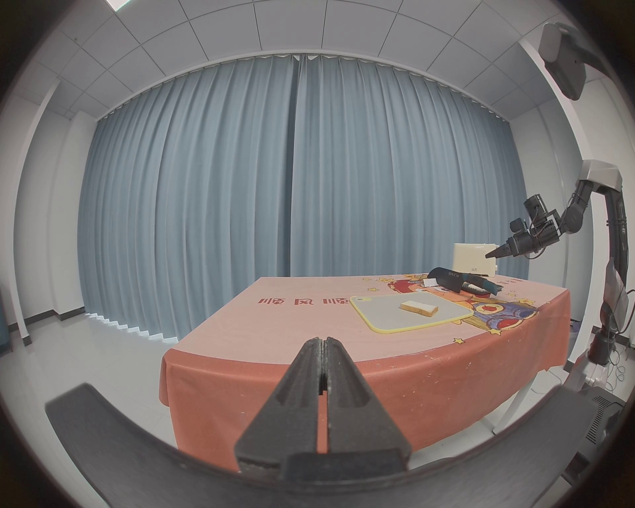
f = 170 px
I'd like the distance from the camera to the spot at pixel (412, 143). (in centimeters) 121.2 cm
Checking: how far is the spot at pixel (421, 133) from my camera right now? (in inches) 47.5 in
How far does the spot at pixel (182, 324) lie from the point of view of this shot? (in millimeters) 1255 mm
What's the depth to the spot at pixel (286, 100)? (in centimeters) 112.3 cm
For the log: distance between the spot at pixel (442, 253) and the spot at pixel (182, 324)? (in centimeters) 243.7 cm
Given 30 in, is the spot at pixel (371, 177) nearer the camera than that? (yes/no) no
